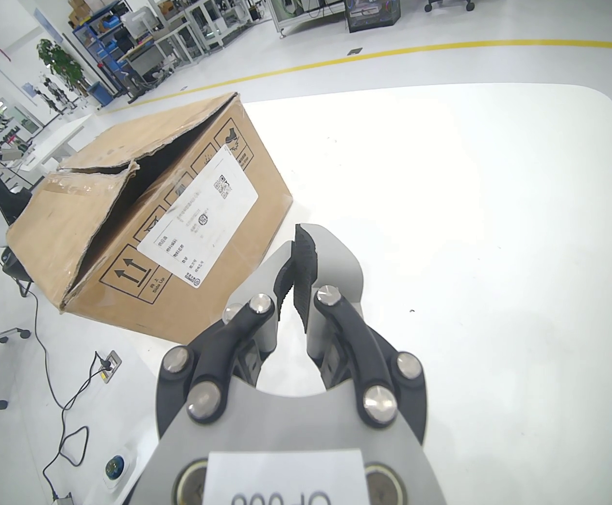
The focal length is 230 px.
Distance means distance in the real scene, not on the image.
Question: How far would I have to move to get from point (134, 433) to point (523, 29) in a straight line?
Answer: 2898 mm

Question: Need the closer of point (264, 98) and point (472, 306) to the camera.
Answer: Point (472, 306)

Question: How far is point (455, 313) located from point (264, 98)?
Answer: 2354 mm

